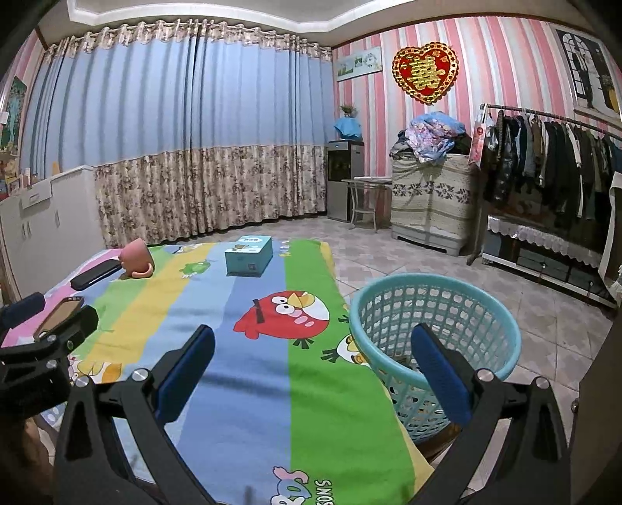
From the viewpoint of this photo, pixel <196, 319> is 0.30 metres away.
Between pixel <414, 262> and pixel <394, 174>, the object deeper in the scene is pixel <394, 174>.
The camera is separated from pixel <414, 270> by 1.58 metres.
Of the pair pixel <343, 272> and pixel <386, 204>, the one farther out is pixel <386, 204>.
The camera is separated from pixel <222, 104> by 2.12 metres.
A straight line from pixel <343, 272> to pixel <414, 262> would be 0.59 metres long.
